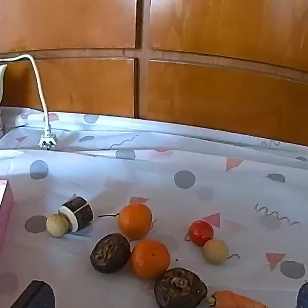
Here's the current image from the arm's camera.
Relative to the camera, the small red tomato at (201, 232) is deeper than the small orange carrot at (239, 302) by 81 millimetres.
Relative to the camera, the surface at (119, 255) sits at a depth of 274 millimetres.
Of the surface at (236, 137) and the surface at (86, 284), the one sitting further away is the surface at (236, 137).
The straight-line distance between the surface at (17, 258) and the small red tomato at (201, 232) is 207 millimetres.
The direct distance between the small orange carrot at (239, 302) and the surface at (29, 84) works out to 576 millimetres.
Of the pair the surface at (29, 84) and the surface at (17, 258), the one farther out is the surface at (29, 84).
